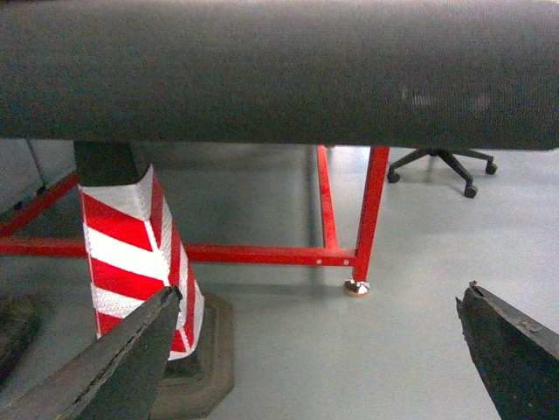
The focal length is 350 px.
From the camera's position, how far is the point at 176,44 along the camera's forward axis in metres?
0.220

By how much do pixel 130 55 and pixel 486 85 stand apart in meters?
0.224

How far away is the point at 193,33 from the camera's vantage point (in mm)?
218

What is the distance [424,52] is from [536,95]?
2.91 inches

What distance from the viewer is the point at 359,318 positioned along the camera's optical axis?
3.346ft

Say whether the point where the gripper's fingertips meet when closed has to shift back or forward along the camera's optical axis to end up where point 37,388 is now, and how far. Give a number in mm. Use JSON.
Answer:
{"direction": "back", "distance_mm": 36}

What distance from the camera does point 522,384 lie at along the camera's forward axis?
0.076 m

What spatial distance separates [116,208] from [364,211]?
0.608 meters

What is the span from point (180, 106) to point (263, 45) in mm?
67

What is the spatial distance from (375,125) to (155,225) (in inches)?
22.00

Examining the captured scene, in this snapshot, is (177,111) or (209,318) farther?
(209,318)

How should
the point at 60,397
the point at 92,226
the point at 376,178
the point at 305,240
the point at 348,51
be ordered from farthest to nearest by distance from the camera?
the point at 305,240 → the point at 376,178 → the point at 92,226 → the point at 348,51 → the point at 60,397

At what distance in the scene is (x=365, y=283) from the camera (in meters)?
1.100

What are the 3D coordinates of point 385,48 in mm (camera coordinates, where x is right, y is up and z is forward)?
(62, 104, 213)

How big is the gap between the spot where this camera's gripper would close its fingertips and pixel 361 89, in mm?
161

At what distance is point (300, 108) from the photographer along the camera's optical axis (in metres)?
0.224

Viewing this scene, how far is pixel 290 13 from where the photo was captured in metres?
0.217

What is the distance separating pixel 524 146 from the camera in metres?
0.258

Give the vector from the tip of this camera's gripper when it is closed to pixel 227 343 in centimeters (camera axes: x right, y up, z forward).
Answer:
(-15.8, -30.5, 81.7)

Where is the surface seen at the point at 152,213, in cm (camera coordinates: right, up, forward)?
(-25.5, 1.0, 67.7)

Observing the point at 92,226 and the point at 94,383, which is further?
the point at 92,226

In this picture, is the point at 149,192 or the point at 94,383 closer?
the point at 94,383

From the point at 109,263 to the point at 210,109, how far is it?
557 millimetres

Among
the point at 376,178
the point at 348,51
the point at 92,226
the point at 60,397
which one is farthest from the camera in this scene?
the point at 376,178

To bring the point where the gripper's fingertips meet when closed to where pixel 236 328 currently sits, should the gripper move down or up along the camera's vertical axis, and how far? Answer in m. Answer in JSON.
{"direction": "down", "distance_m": 0.287}

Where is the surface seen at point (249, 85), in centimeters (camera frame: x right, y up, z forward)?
(-2.2, 8.4, 22.1)

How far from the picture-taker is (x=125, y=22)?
220 mm
